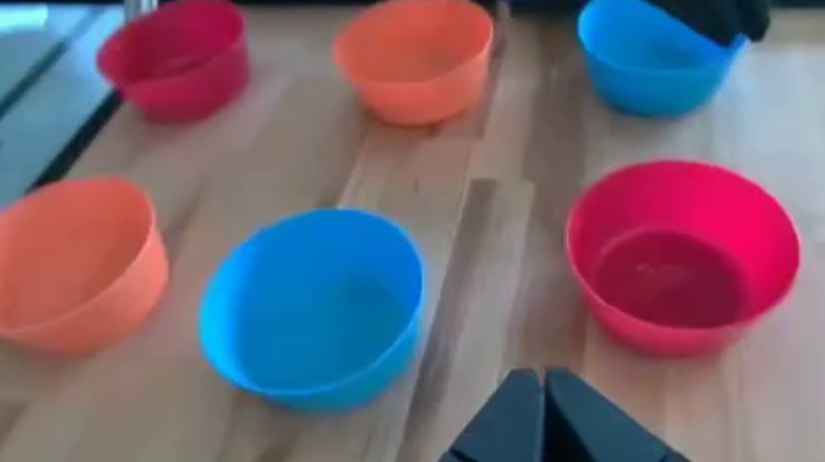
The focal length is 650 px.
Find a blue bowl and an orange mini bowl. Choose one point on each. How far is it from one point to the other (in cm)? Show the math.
Blue bowl: pixel (315, 293), depth ~ 39.5 cm
Orange mini bowl: pixel (61, 271), depth ~ 42.0 cm
Difference across the image ~ 17.4 cm
Depth difference = 42.0 - 39.5 = 2.5 cm
Straight-line distance = sqrt(difference across the image**2 + depth difference**2) = sqrt(17.4**2 + 2.5**2) = 17.6 cm
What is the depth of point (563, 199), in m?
0.43
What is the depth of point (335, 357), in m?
0.37
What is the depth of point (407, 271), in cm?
36.0
